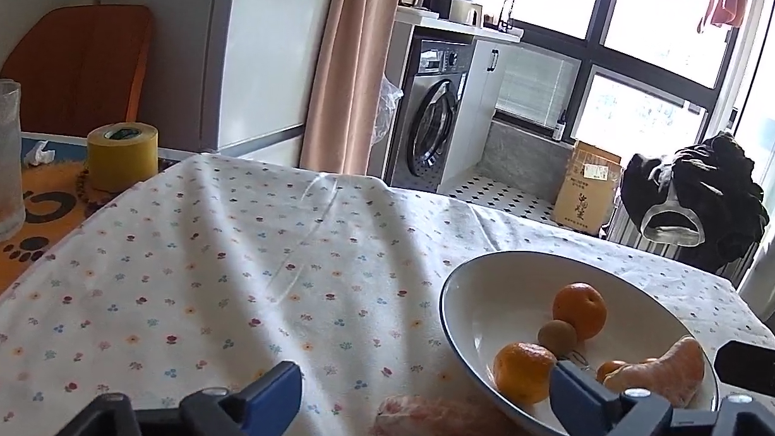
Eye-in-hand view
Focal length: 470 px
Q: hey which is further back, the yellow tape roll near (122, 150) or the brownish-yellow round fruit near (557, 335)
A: The yellow tape roll
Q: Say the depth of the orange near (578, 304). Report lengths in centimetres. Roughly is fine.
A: 33 centimetres
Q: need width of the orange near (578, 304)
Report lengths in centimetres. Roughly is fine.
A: 4 centimetres
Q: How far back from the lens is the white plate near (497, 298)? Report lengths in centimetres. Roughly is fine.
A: 35 centimetres
